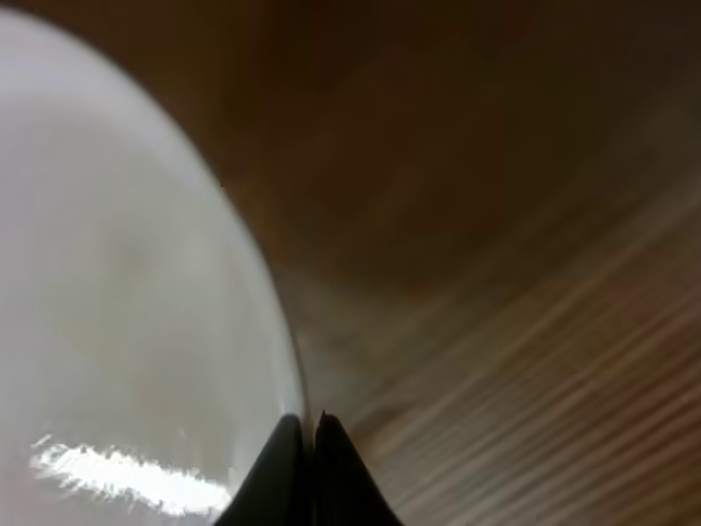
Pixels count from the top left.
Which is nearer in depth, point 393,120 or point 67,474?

Going with point 67,474.

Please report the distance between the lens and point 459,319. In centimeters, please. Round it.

About 20 cm.

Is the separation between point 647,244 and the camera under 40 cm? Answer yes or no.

yes

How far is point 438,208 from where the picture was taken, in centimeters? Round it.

Close to 19 cm.

